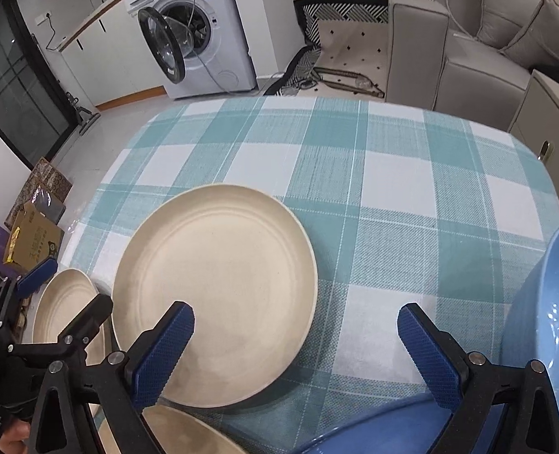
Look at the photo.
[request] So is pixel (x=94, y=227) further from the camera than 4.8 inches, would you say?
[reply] Yes
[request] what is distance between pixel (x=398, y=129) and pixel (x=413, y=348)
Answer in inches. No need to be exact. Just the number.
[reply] 10
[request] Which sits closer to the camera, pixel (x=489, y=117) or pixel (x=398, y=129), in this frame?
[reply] pixel (x=398, y=129)
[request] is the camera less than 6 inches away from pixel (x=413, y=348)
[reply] Yes
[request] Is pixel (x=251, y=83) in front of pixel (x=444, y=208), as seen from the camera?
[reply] No
